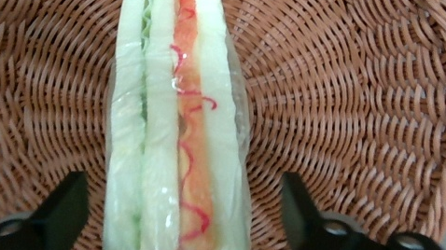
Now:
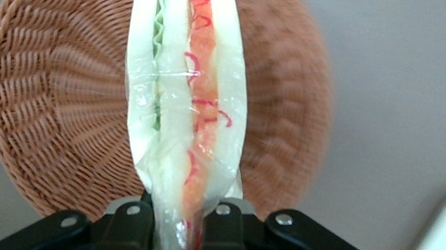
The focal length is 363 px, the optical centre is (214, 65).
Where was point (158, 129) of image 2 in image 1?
moved
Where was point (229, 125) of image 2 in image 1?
moved
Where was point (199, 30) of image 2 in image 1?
moved
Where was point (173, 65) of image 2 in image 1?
moved
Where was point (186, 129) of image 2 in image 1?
moved
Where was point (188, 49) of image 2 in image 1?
moved
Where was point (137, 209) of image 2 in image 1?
on the gripper
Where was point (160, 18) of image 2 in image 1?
moved
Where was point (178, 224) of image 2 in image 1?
moved
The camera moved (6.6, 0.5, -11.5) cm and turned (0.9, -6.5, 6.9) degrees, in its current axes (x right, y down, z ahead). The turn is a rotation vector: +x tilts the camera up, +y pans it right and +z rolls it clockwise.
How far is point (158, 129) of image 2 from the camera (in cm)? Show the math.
Same point in image 1: it moved, so can't triangulate
Depth: about 13.2 cm
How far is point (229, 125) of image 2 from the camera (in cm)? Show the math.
Same point in image 1: it moved, so can't triangulate
Depth: about 13.3 cm
